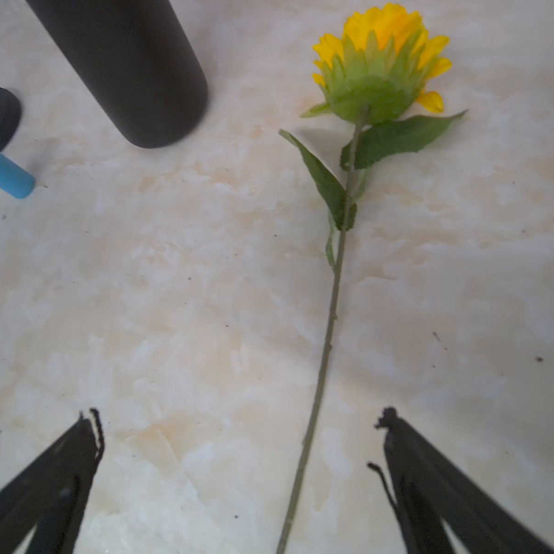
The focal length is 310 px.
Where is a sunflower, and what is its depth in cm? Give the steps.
Position in the image: (376, 66)
Edge pixels: (319, 56), (443, 72)
Apparent size = sqrt((443 - 319)**2 + (72 - 56)**2) = 125 px
Real size ~ 8.3 cm
Distance = focal length * real size / apparent size = 310 * 8.3 / 125 = 20.6 cm
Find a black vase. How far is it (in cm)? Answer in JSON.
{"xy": [124, 45], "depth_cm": 21.5}
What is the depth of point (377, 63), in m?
0.198
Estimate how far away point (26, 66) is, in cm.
43.3
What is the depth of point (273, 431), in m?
0.198
